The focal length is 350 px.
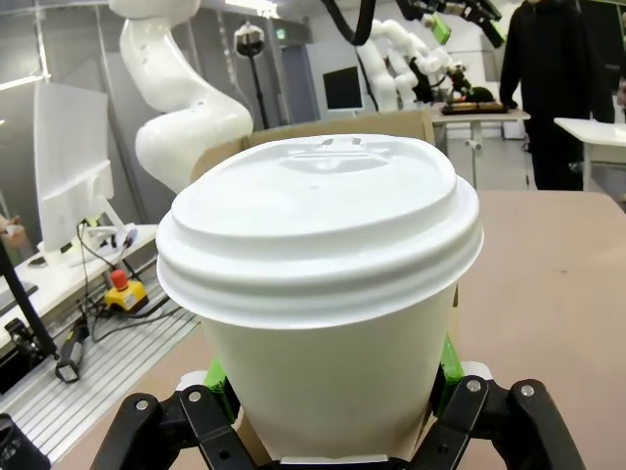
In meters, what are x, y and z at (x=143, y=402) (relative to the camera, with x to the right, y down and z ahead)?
(-0.050, 0.047, 0.089)

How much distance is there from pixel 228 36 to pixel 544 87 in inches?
143.07

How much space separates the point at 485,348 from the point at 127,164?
3.377m

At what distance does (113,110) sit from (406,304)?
344.2cm

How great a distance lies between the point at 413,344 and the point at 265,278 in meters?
0.038

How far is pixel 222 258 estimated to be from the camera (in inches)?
2.66

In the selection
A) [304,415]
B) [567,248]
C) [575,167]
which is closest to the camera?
[304,415]

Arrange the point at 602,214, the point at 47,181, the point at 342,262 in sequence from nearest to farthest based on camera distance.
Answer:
the point at 342,262 → the point at 602,214 → the point at 47,181

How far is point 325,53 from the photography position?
225.55 inches

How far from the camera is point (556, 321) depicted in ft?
0.970

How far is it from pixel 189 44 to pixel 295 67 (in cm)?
264.2

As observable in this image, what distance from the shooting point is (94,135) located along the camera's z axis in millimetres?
940

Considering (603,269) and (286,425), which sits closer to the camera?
(286,425)

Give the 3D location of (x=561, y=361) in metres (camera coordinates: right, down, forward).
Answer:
(0.221, 0.106, 0.249)

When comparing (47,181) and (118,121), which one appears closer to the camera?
(47,181)

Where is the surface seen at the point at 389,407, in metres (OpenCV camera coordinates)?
(0.021, 0.044, 0.087)

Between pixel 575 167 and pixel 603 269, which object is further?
pixel 575 167

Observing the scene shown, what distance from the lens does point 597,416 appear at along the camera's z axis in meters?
0.185

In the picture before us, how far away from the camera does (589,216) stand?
47.1 centimetres

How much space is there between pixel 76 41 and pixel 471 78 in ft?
18.079

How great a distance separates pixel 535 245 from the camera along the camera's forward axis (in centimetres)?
43.7

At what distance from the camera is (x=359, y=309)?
63mm

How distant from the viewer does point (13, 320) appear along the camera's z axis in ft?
1.905
